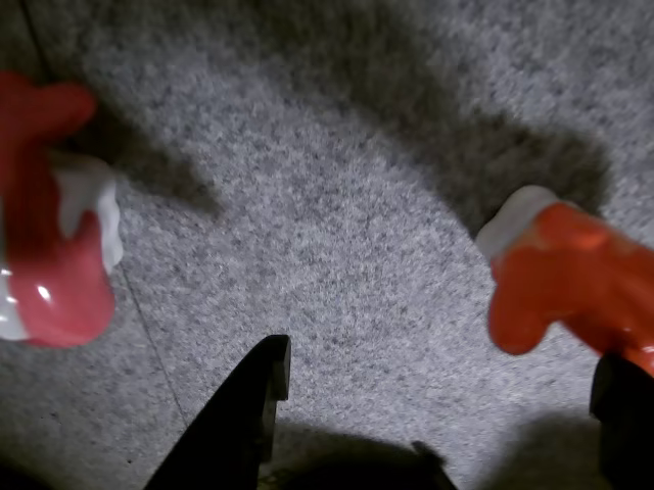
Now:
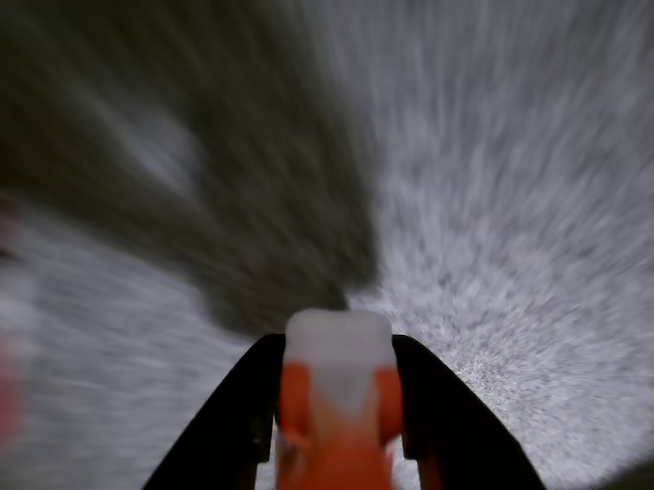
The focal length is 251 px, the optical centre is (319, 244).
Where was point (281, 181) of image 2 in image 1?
moved
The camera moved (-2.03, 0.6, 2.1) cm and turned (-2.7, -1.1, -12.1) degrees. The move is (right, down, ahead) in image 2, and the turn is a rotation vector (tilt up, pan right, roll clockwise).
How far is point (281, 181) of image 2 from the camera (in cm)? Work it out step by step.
Match in image 1: it moved, so can't triangulate
Depth by eye ≈ 9.2 cm
